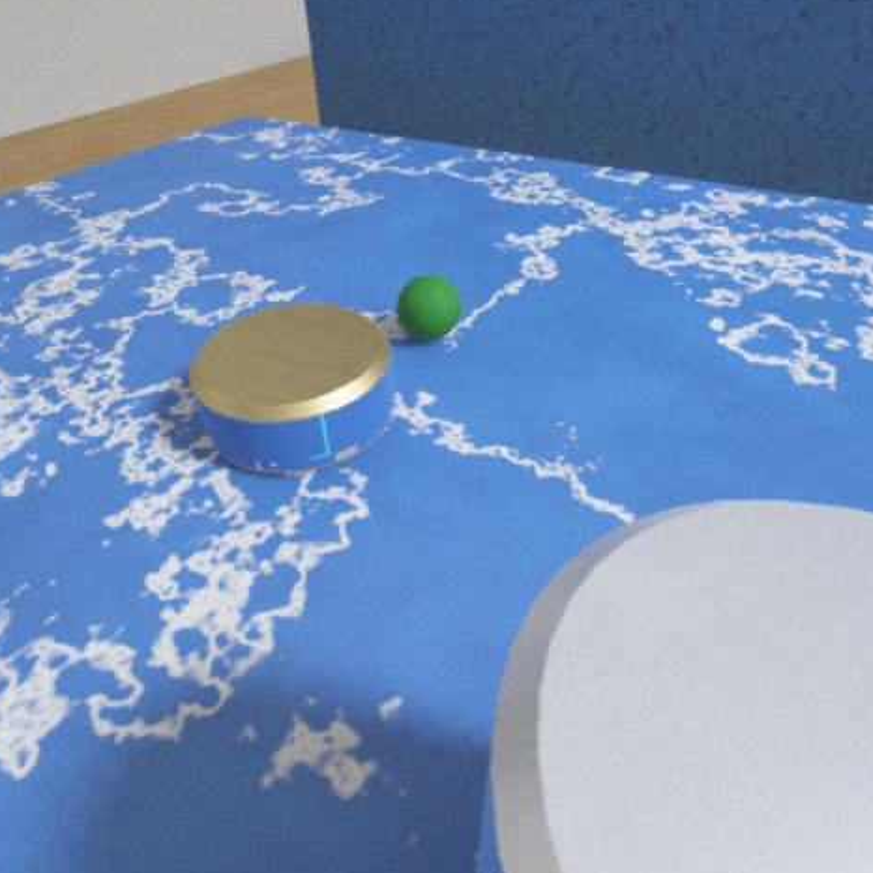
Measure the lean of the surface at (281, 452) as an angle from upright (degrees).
0
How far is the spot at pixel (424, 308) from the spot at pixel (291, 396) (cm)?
10
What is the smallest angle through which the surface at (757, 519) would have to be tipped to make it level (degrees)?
0
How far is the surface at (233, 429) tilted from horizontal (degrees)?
90
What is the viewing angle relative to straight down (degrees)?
48
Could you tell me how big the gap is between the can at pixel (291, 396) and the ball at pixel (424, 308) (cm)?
3
